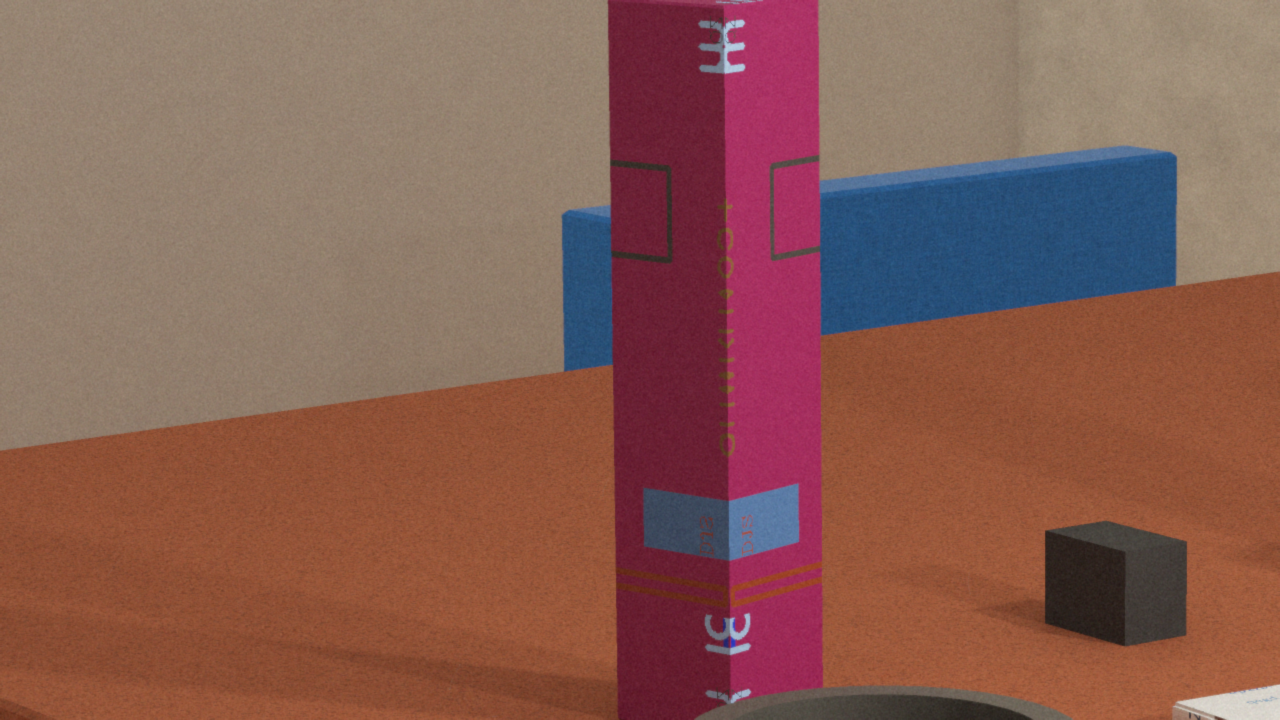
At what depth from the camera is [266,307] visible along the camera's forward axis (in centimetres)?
482.9

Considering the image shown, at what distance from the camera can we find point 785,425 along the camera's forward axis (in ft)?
4.26

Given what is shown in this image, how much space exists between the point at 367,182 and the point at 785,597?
11.823 feet

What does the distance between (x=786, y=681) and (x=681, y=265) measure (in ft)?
0.40

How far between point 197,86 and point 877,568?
3.29 meters

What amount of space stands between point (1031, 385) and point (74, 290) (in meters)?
2.95

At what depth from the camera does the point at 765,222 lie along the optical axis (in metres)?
1.28

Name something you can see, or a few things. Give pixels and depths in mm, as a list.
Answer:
- block (1116, 583): 1401 mm

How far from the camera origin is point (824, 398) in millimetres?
1804

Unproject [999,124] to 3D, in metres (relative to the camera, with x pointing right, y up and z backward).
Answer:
(0.411, 0.269, -5.432)

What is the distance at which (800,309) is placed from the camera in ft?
4.26

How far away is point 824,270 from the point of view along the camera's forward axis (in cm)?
379.8

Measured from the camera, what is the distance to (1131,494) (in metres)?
1.62

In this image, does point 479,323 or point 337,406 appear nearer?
point 337,406

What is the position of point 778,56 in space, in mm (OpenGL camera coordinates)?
(37, 82, -1280)

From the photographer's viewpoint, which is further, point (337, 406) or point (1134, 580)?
point (337, 406)

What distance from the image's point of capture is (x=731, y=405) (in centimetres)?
128.0

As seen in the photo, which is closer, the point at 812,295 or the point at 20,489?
the point at 812,295
